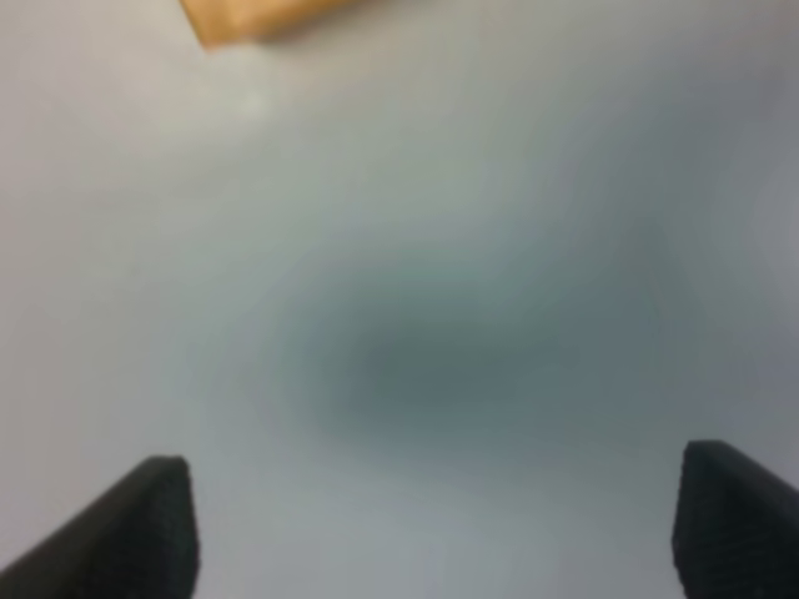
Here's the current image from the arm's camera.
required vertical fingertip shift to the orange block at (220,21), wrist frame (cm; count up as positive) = 6.6
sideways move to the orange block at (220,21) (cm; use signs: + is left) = 3.9
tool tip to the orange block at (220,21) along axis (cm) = 7.4
